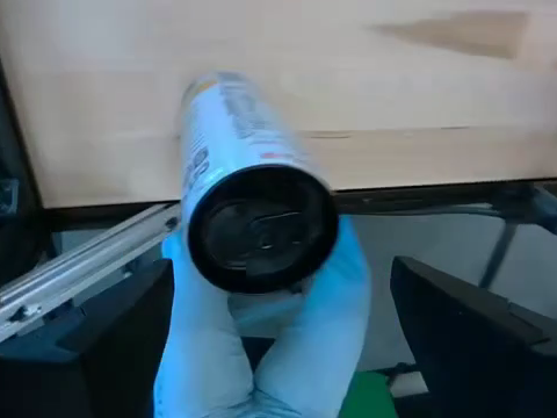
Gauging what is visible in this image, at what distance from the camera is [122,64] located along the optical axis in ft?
0.758

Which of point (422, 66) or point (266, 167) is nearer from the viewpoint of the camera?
point (266, 167)

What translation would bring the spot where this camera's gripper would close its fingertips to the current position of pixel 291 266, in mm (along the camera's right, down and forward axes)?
(4, 2, 35)

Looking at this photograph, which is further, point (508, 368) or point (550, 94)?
point (550, 94)

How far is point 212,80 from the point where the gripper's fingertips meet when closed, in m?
0.161

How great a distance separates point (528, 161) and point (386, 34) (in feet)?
0.623

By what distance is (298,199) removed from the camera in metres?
0.140

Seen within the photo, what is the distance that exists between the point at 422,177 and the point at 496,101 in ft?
0.258

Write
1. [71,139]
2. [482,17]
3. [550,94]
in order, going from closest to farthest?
[71,139] → [482,17] → [550,94]

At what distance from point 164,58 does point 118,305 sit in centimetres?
20.4

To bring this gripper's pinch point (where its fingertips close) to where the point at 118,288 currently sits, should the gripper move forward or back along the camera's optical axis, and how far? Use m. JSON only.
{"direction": "back", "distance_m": 0.027}

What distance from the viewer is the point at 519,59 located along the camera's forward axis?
0.973ft

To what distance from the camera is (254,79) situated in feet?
0.840

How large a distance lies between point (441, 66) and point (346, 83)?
0.240 ft

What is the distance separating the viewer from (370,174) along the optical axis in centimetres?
31.9

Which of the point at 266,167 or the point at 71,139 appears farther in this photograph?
the point at 71,139

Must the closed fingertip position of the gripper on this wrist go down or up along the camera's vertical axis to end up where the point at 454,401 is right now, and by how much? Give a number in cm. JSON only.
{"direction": "down", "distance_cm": 2.1}

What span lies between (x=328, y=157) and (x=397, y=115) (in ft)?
0.198

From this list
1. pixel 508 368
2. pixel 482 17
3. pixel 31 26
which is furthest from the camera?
pixel 482 17

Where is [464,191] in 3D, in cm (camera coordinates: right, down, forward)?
(16.5, -1.6, 34.7)

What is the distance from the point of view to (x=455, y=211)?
342 millimetres

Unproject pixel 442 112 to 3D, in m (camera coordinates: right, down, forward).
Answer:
(0.128, -0.076, 0.305)

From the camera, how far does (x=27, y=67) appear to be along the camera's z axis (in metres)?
0.219

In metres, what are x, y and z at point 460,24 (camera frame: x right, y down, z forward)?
(0.126, -0.128, 0.271)

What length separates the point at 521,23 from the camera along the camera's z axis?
11.11 inches

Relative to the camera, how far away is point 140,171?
0.888 feet

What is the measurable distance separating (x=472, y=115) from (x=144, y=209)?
0.271 meters
